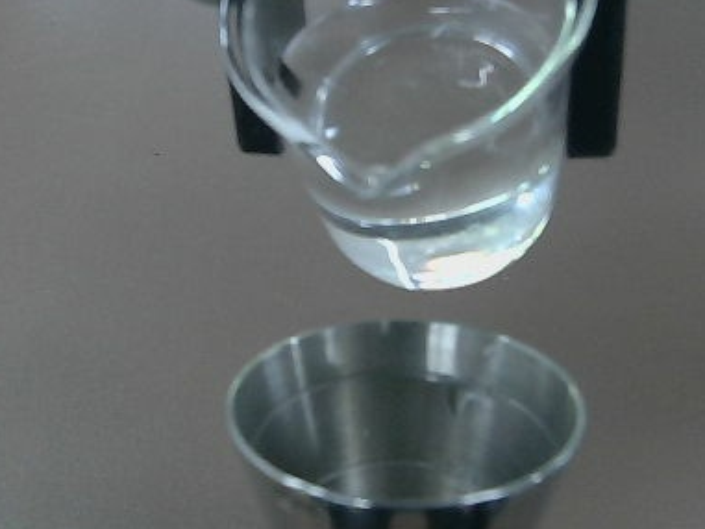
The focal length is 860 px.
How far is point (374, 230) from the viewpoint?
0.12 meters

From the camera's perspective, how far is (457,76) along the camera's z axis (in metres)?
0.13

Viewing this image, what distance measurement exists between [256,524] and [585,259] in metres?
0.18

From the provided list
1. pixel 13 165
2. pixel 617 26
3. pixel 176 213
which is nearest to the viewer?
pixel 617 26

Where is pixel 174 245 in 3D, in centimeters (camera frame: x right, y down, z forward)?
(-8.5, -0.9, 41.2)

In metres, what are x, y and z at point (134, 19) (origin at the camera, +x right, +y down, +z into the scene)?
(-0.144, -0.162, 0.559)

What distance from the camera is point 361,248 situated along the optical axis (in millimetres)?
128

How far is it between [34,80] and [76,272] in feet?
0.57

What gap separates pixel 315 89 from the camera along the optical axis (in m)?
0.13

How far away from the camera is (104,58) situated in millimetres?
528

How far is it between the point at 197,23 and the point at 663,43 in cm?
28.7

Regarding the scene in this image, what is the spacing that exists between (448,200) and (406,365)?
0.111ft

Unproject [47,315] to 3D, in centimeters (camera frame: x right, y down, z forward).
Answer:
(-13.8, 2.3, 38.6)

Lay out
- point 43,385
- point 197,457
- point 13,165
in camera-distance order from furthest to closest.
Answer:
point 13,165, point 43,385, point 197,457

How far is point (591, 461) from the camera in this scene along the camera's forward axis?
1.055 feet

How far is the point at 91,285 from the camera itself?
39.7 cm

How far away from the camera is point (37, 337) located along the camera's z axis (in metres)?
0.38

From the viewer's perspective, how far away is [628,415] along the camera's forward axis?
33.4 centimetres

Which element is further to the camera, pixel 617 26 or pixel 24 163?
pixel 24 163

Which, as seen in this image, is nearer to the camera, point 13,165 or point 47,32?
point 13,165

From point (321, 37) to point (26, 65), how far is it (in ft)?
1.48

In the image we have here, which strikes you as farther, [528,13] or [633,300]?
[633,300]
